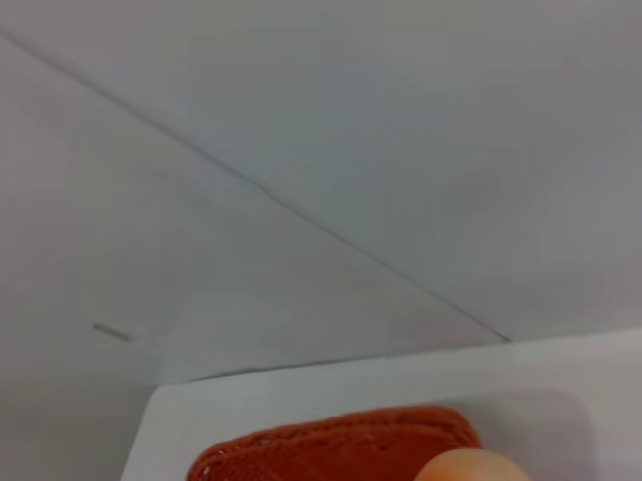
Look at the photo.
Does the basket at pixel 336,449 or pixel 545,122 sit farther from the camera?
The basket at pixel 336,449.

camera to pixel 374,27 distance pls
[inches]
~8.1 in.

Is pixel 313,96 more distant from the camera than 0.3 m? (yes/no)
No.

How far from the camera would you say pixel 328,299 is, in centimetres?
~43.1 cm.

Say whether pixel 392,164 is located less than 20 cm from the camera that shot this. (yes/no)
No.

